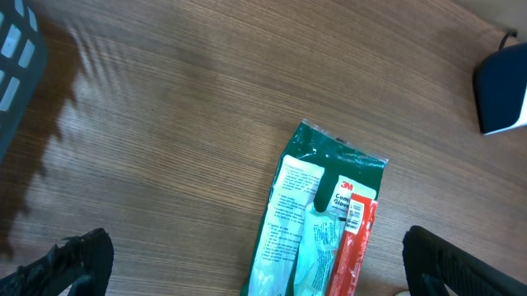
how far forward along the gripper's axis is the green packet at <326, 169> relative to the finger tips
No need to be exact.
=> 20 centimeters
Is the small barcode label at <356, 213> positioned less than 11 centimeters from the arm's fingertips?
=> no
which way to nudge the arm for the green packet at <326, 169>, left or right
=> right
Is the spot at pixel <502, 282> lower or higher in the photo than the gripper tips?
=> lower
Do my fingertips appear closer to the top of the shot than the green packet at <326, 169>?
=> no
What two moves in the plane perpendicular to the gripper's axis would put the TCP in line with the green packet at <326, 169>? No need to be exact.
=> 7 centimeters right / 9 centimeters down
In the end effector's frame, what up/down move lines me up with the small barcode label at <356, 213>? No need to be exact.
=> 11 centimeters down
